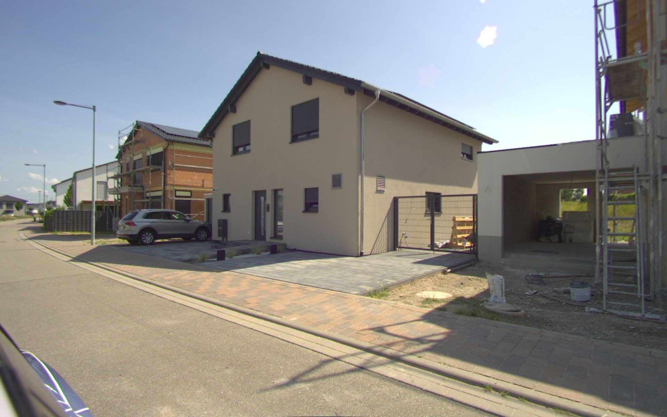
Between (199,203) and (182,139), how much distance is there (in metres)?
4.22

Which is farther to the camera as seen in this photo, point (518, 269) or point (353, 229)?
point (353, 229)

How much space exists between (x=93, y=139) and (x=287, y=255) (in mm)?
12016

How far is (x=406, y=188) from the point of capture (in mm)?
13067

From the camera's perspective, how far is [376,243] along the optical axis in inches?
458

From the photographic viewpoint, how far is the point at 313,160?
40.3 feet

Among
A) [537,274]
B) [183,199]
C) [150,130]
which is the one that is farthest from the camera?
[150,130]

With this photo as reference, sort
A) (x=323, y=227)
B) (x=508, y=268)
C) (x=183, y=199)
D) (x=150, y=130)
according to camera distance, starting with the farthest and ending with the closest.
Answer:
(x=150, y=130) → (x=183, y=199) → (x=323, y=227) → (x=508, y=268)

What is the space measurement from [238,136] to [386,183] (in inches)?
302

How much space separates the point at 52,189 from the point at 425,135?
6603 cm

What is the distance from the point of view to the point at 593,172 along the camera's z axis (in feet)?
39.9

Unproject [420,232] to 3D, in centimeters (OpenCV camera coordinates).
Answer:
(364, 99, 1373)

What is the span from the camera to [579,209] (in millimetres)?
14310

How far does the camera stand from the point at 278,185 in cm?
1371

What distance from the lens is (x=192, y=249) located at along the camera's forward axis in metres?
14.0

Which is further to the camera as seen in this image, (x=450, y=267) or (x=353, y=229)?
(x=353, y=229)

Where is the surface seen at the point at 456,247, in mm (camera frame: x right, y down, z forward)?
(4893, 1489, 13180)

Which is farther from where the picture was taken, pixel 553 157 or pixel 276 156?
pixel 276 156

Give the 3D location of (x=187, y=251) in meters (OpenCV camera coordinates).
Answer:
(-5.35, 1.62, 13.15)

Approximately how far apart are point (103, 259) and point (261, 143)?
7.01m

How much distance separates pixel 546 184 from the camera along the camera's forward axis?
15946 millimetres

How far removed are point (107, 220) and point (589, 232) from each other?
35.1 m

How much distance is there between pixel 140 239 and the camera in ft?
51.5
